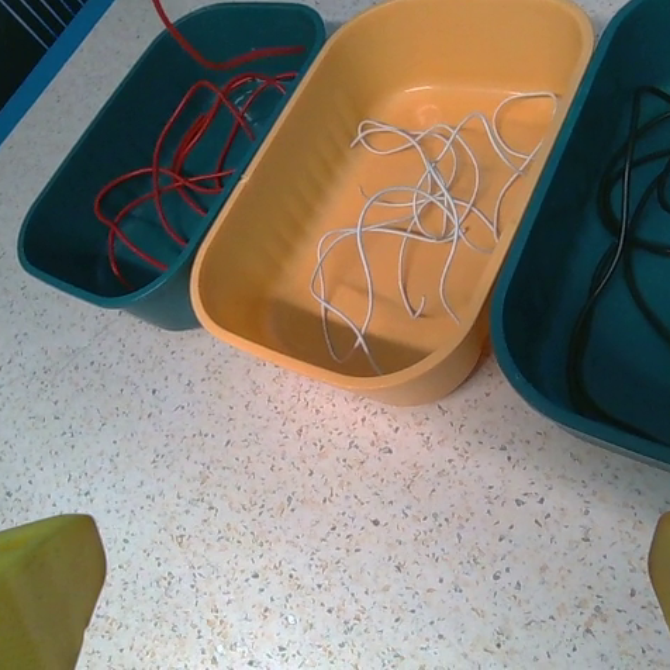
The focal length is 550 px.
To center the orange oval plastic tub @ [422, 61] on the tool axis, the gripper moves 1.3 in right and 3.0 in up.
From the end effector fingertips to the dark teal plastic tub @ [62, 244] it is 15.3 in.
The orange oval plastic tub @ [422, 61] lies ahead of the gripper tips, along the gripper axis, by 13.3 in.
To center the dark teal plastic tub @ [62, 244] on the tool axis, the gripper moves 8.7 in left and 1.6 in down.
